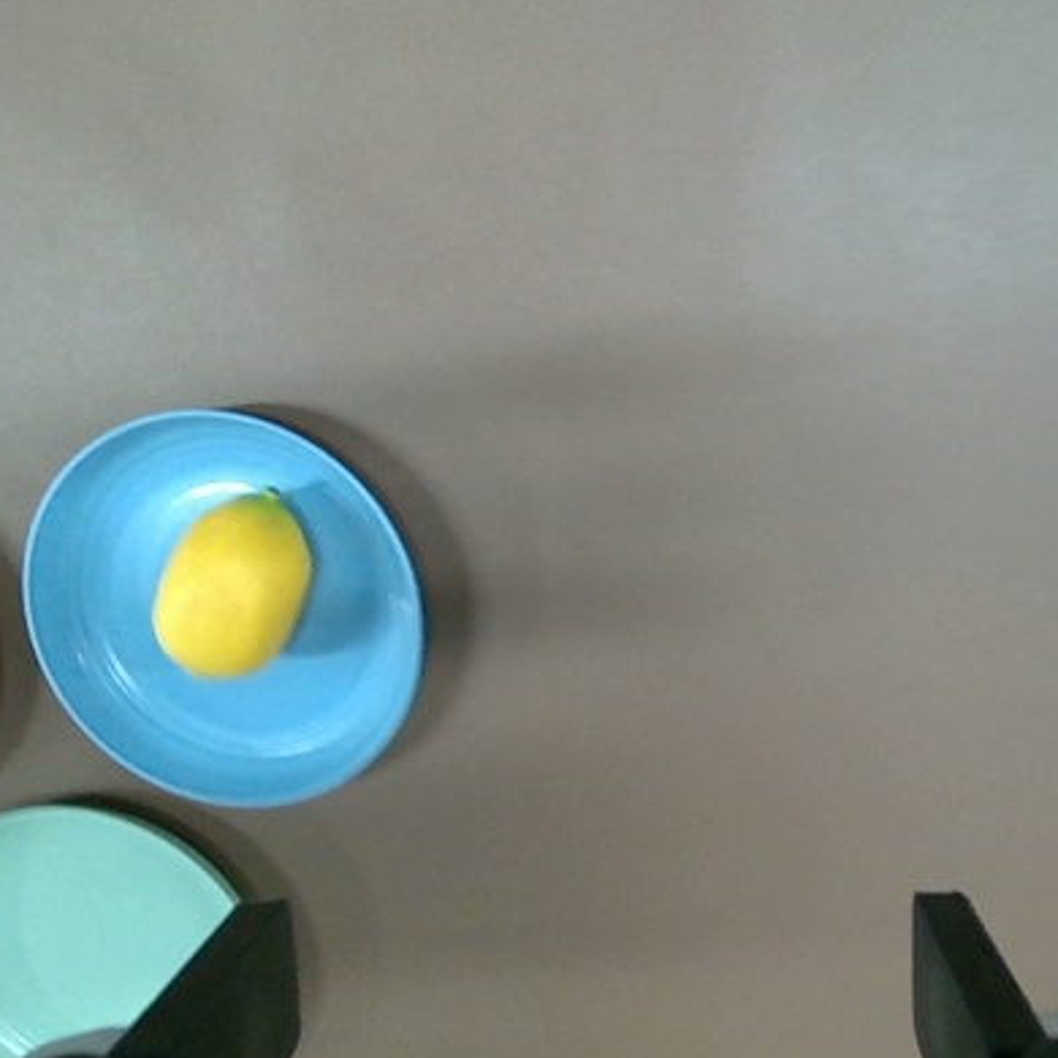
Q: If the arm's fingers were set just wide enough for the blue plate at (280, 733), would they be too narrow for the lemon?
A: no
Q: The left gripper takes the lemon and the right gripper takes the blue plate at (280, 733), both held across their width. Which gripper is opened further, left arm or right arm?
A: right arm
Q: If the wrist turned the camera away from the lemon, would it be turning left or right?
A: right
